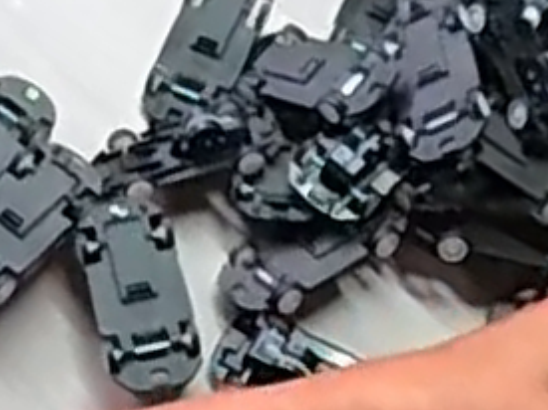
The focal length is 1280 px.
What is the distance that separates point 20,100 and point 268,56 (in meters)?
0.089

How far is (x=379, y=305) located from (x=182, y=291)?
0.069 meters

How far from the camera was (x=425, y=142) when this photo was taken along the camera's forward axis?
412mm

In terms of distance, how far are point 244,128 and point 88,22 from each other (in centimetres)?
8.0

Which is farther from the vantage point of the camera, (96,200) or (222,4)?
(222,4)

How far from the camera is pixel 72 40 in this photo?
0.460 meters

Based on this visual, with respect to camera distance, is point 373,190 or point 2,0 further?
point 2,0

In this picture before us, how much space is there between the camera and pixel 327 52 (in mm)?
443

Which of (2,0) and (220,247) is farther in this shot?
(2,0)

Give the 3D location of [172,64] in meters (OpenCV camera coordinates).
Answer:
(-0.036, -0.049, 0.448)

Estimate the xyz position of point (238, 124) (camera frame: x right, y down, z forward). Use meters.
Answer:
(-0.012, -0.027, 0.426)

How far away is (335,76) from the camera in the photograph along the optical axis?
43.3 centimetres

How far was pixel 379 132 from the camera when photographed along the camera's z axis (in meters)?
0.420

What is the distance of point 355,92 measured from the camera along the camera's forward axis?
1.387ft

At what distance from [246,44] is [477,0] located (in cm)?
8.0

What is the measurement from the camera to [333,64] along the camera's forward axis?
43.8 cm

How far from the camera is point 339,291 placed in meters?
0.421

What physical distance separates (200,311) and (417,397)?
106mm

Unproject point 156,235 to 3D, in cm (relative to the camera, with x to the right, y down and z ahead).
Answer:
(-3.7, 1.0, 40.2)

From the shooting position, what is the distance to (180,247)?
1.369 ft

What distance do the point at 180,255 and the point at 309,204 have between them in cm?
4.5
